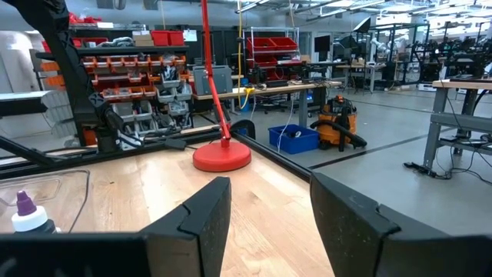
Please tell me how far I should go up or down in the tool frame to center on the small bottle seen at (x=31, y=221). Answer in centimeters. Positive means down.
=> 11.7
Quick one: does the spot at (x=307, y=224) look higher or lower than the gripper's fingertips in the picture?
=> lower
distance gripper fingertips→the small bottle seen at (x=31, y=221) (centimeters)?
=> 29.1
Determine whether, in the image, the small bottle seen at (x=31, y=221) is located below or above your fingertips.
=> below
